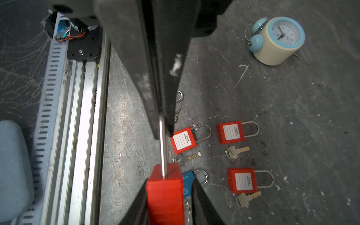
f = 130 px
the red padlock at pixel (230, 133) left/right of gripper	Right
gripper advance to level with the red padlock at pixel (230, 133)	0.146m
